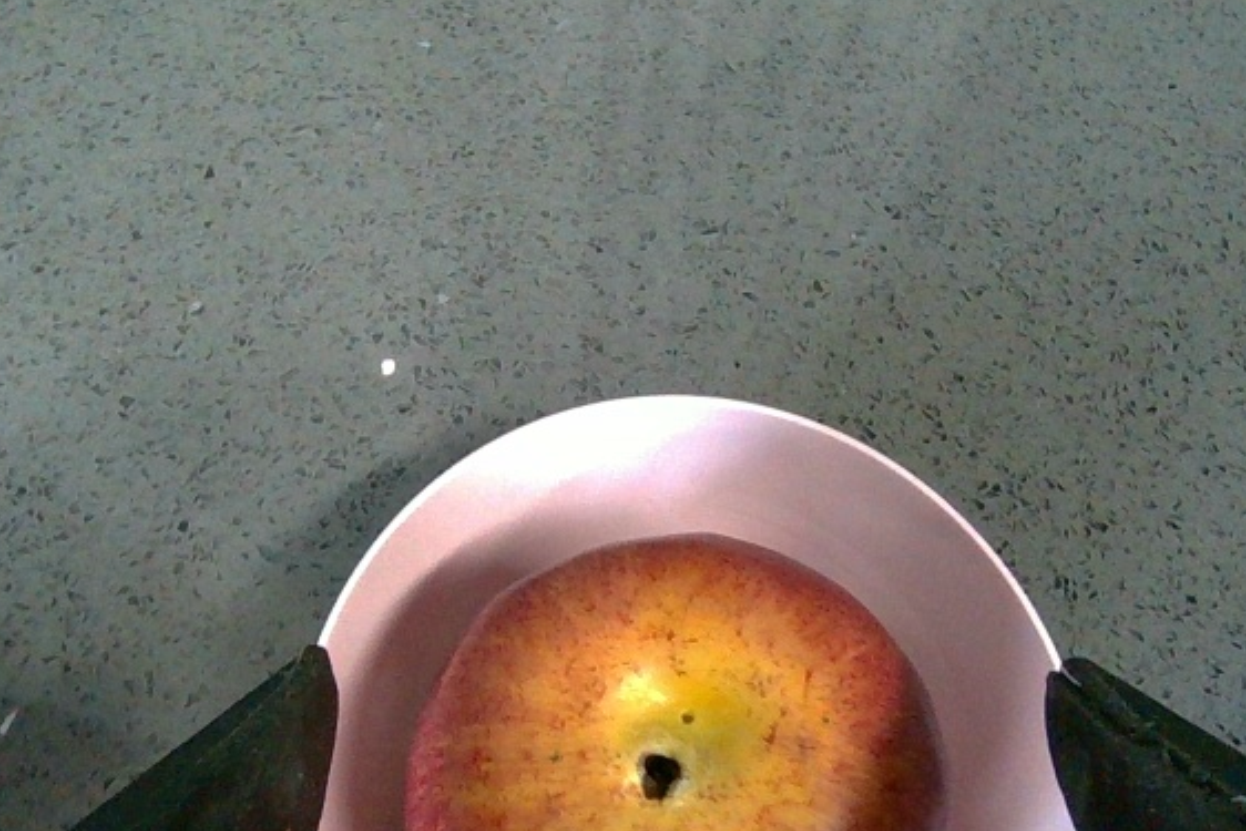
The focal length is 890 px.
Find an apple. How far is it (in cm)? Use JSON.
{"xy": [675, 774], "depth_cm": 10.2}
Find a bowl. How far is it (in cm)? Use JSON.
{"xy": [615, 470], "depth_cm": 16.0}
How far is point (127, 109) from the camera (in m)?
0.24
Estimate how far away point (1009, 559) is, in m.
0.19
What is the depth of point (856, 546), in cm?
15.8
